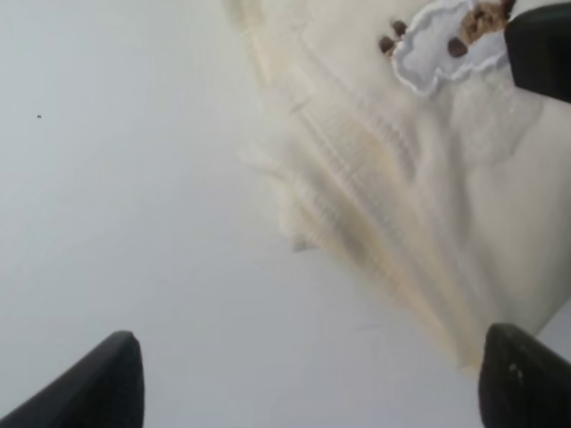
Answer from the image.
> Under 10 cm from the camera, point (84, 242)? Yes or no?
No
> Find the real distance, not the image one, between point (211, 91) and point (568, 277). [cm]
14.8 cm
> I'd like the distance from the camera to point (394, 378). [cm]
22.3 cm
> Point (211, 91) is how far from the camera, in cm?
19.3 cm
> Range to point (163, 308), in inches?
8.5 in
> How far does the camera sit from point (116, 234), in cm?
20.8 cm
